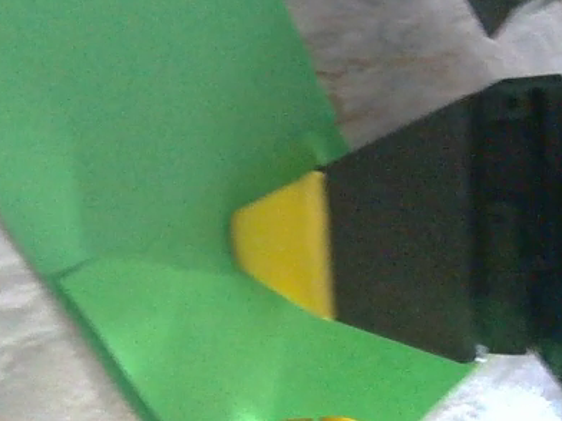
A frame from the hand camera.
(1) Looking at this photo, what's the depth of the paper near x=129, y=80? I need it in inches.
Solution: 6
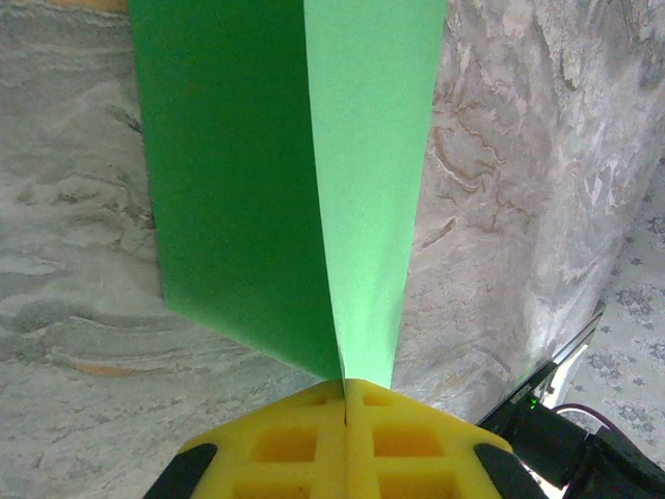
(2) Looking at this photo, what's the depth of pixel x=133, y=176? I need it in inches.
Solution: 3
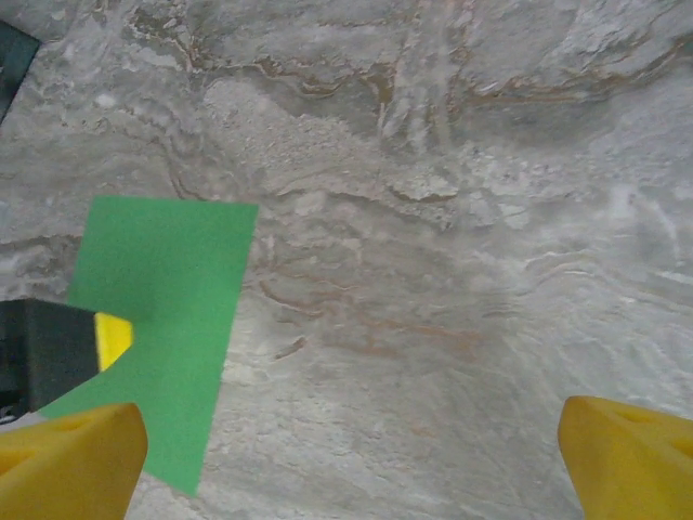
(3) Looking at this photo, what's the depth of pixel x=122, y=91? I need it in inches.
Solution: 16
